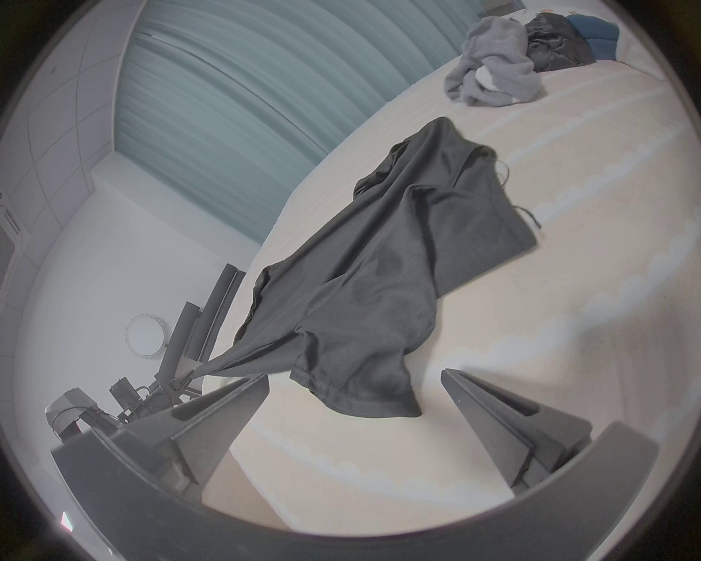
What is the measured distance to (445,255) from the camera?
133 mm

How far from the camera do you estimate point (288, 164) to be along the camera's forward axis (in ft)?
4.647

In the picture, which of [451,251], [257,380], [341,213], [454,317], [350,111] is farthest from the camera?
[350,111]

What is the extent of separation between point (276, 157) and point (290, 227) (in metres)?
1.218

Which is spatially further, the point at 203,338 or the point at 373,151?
the point at 203,338

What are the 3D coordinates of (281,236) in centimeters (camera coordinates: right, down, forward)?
(-25.5, -16.6, 66.7)

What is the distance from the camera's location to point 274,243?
70.3 cm

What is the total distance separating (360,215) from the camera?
0.256 metres

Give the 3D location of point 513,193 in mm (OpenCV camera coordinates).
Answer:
(125, -67, 107)

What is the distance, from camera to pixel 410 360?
11.6 centimetres

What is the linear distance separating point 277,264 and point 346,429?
1.371 ft

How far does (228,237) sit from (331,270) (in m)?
2.482

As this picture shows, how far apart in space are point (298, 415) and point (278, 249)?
0.514m

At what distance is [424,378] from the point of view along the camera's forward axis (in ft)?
0.337

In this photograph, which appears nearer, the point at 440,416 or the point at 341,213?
the point at 440,416

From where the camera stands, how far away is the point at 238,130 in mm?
1150

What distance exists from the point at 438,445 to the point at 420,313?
84 mm

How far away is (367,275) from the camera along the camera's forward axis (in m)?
0.184

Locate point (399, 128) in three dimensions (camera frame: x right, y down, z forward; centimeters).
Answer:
(11.9, -36.7, 36.9)

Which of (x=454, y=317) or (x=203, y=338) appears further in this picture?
(x=203, y=338)

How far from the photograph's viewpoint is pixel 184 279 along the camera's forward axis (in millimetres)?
1850

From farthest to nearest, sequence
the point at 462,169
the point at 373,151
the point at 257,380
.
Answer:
the point at 373,151, the point at 462,169, the point at 257,380

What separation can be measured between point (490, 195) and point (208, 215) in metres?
2.760
